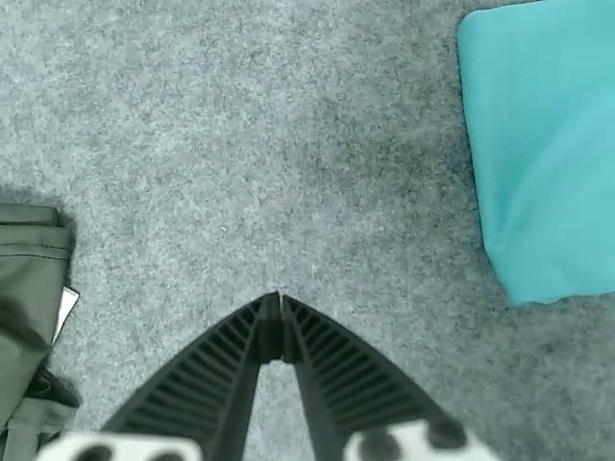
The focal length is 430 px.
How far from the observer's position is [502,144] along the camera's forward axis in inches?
8.54

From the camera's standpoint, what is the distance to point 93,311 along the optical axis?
25.6 centimetres

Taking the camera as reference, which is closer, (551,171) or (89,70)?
(551,171)

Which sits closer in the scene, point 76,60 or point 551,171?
point 551,171

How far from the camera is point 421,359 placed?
0.769ft

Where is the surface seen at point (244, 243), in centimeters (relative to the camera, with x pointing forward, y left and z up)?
(24.6, 3.5, -0.7)

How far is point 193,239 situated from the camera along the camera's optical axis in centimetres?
24.9

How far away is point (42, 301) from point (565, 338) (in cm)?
28.5

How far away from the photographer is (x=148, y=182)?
0.253m

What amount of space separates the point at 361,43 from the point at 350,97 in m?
0.030

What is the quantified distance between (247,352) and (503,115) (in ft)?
0.593

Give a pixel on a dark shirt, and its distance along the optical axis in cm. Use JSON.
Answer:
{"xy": [29, 288], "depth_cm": 24.4}

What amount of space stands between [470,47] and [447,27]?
2.3 cm

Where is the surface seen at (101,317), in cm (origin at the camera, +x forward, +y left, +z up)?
(25.5, 12.0, -5.0)

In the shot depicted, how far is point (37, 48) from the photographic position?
0.261 m

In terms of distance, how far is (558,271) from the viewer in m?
0.205

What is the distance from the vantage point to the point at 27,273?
0.792 feet

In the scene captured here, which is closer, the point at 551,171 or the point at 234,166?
the point at 551,171
